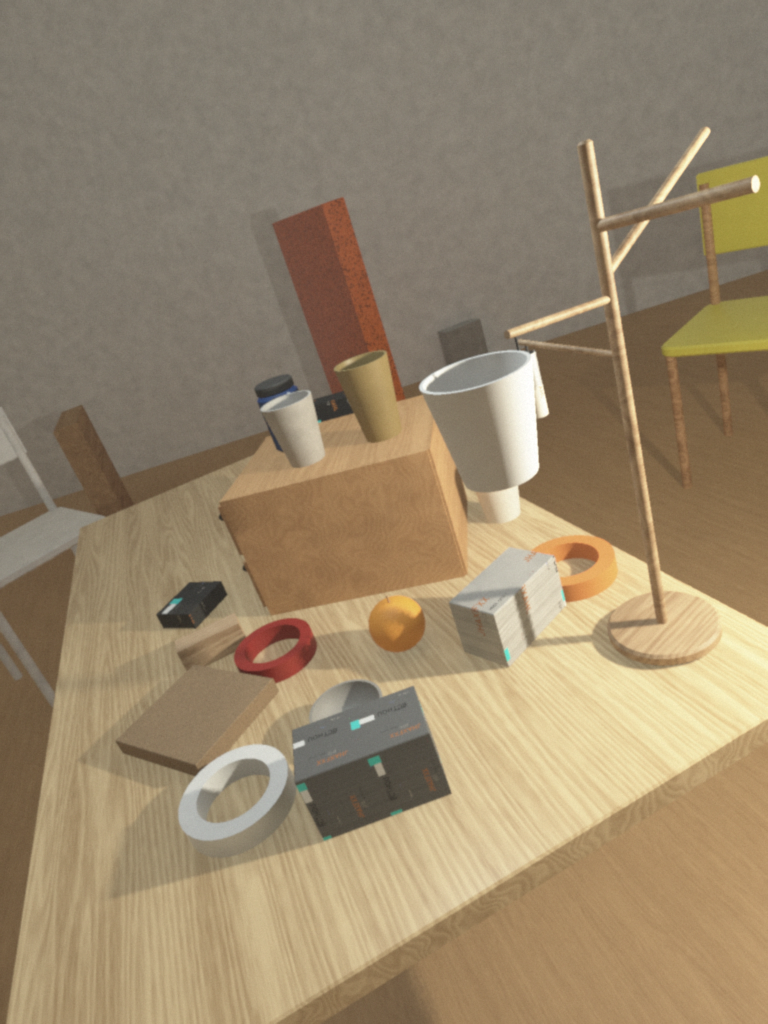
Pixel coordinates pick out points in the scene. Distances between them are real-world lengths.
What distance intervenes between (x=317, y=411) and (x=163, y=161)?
321.9cm

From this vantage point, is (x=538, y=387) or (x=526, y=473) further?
(x=538, y=387)

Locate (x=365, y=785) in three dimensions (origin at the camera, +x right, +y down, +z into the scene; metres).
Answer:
(-0.016, 0.236, 0.582)

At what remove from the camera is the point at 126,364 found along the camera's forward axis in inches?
159.75

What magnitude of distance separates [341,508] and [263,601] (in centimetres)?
20.6

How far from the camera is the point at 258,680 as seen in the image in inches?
31.83

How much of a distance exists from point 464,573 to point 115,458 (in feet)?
12.686

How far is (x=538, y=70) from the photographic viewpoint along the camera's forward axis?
11.614 feet

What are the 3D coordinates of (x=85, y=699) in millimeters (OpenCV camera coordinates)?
(-413, 259, 932)

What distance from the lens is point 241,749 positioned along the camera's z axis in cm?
70.5

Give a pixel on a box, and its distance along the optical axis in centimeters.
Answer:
(197, 718), 77.9 centimeters

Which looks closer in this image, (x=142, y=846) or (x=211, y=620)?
(x=142, y=846)

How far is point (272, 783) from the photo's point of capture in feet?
2.125

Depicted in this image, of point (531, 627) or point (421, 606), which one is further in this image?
point (421, 606)

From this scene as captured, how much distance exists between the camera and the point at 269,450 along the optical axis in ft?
3.426

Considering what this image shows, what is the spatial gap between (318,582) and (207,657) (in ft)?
0.588

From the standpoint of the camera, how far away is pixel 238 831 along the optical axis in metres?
0.608

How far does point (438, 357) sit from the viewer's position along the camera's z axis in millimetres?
4137
